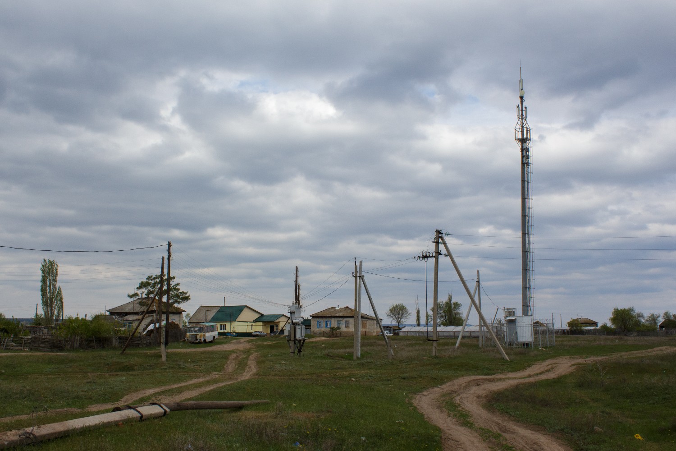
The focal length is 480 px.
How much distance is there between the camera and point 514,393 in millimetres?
20016

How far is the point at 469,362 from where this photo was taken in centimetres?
3012

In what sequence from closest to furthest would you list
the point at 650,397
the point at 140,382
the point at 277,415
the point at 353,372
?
the point at 277,415
the point at 650,397
the point at 140,382
the point at 353,372

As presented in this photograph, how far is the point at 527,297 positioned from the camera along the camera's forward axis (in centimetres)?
5116

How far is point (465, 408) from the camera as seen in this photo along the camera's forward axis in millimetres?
17469

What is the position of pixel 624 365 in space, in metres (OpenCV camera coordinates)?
(15.59, 7.60, 26.34)

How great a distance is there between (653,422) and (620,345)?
3722 centimetres

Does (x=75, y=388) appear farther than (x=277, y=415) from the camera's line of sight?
Yes

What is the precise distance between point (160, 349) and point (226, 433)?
126 feet

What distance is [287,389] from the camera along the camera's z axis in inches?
742

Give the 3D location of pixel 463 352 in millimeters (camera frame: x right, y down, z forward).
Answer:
(9943, 10086, 38406)

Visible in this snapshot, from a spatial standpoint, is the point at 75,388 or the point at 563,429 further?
the point at 75,388

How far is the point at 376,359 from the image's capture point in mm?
35562

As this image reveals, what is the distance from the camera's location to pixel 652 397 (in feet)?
56.8

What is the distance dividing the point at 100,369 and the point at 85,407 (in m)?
15.4

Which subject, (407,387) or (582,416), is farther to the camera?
(407,387)

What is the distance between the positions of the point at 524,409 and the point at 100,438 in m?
13.8

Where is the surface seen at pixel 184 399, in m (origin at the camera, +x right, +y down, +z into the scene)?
(-5.26, 5.99, 16.67)

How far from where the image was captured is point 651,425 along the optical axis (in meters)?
13.9

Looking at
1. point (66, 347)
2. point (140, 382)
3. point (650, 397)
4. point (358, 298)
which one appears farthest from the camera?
point (66, 347)

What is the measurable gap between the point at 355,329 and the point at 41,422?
26.4 meters

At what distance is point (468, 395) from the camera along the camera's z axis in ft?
66.8

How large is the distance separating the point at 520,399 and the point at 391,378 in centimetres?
796
